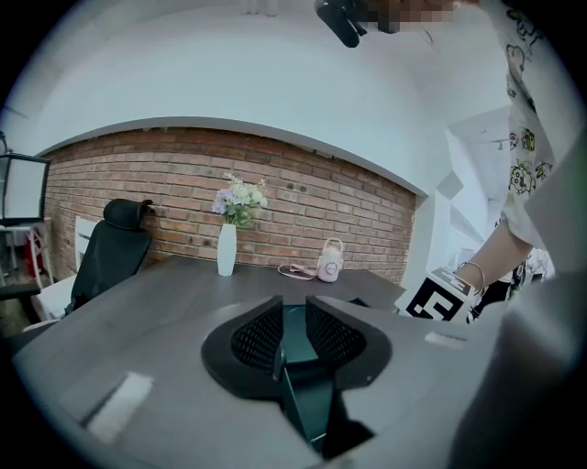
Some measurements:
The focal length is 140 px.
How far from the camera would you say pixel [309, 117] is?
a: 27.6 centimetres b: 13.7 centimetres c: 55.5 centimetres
c
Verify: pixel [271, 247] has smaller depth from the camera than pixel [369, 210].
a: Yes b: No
a
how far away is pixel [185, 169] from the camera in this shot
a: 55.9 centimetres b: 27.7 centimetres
a
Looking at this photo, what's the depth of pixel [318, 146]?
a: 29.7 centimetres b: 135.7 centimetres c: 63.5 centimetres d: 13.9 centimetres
c
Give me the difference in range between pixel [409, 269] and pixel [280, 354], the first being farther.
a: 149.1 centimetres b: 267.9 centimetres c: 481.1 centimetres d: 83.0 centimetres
d
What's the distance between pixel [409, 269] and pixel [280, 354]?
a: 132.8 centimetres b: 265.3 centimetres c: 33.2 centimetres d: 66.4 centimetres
a
